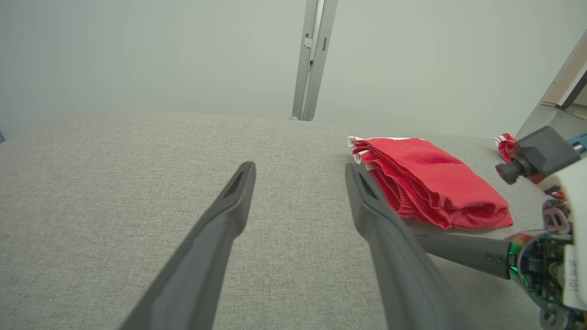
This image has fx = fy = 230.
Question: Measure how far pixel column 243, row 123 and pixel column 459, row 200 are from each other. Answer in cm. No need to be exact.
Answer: It comes to 35 cm.

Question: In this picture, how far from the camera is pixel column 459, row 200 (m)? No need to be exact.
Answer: Depth: 0.23 m.

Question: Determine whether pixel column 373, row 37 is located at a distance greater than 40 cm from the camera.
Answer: Yep.

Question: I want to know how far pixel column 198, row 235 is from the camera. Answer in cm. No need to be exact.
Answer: About 7 cm from the camera.

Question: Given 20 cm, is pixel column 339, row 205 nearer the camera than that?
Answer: Nope.

